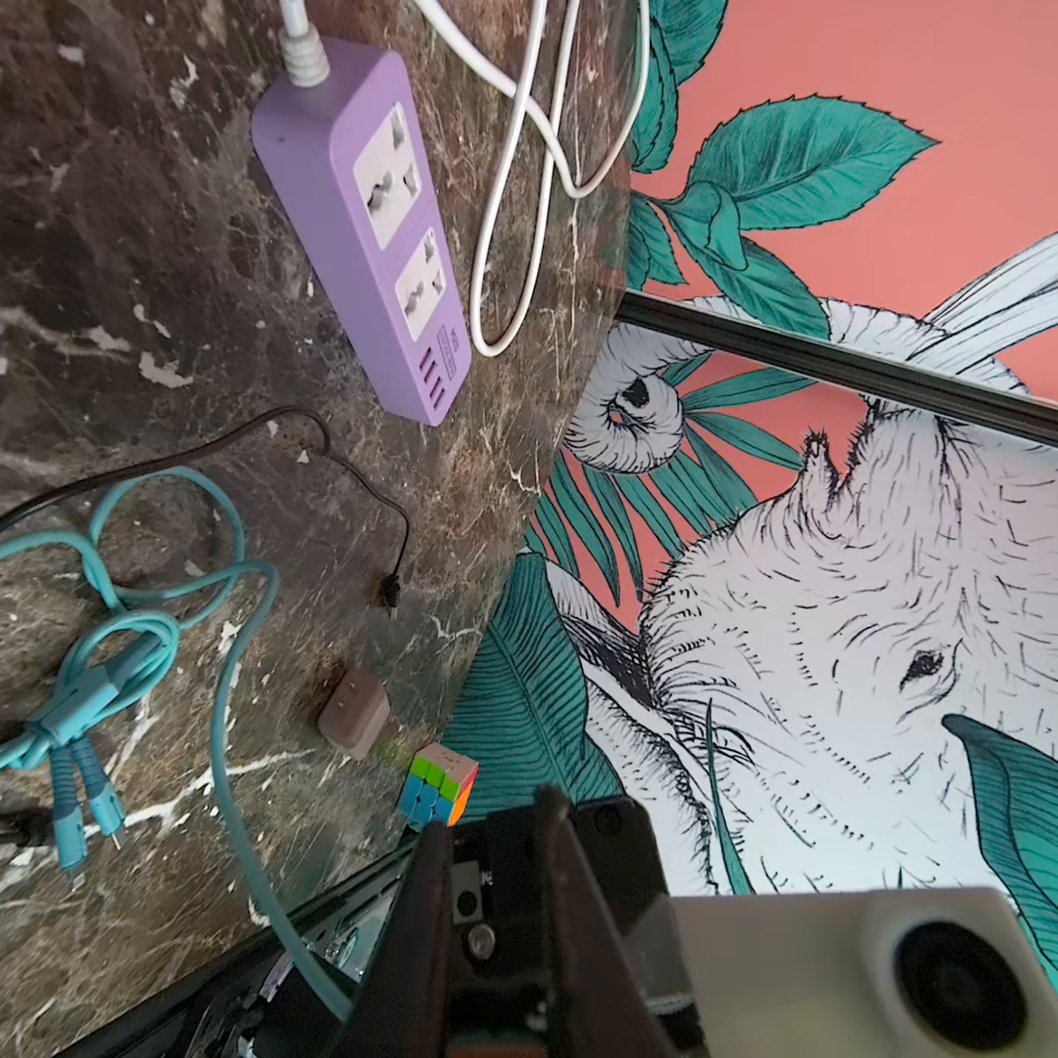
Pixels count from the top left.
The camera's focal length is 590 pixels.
Operator: Determine the length of the purple power strip. [mm]
Robot: 146 millimeters
